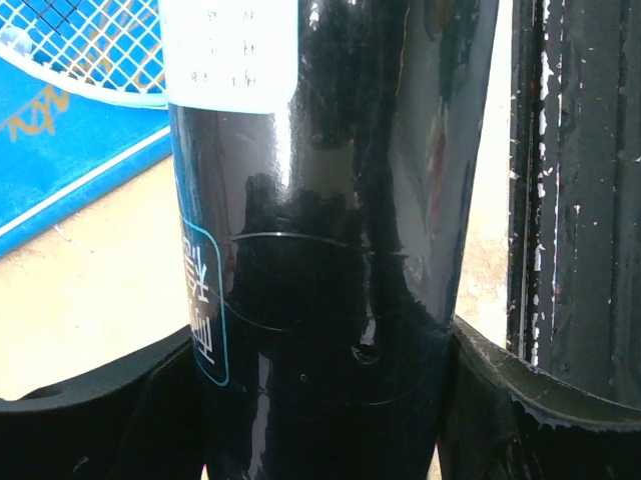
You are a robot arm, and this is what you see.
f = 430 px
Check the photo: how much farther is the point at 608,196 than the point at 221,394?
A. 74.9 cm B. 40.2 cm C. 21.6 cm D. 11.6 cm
D
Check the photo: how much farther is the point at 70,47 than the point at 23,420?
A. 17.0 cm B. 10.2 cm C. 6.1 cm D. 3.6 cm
A
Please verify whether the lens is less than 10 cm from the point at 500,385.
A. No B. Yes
B
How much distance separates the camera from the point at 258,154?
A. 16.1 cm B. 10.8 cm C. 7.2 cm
C
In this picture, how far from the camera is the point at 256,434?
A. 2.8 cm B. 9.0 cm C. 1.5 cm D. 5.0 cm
B
